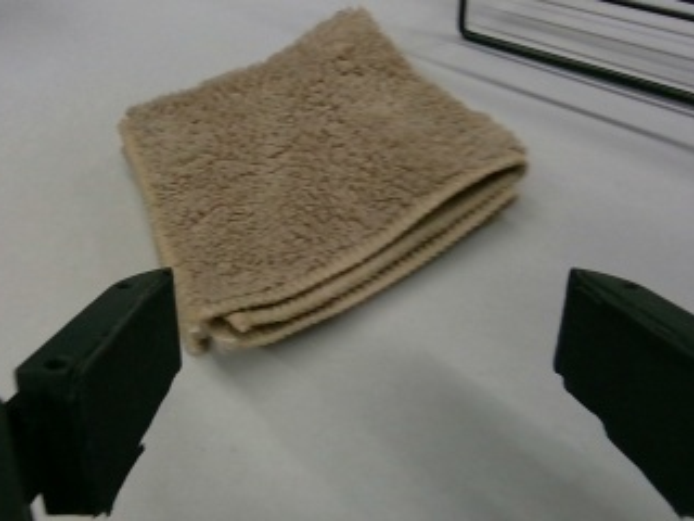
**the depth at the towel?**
17.2 cm

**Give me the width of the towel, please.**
12.3 cm

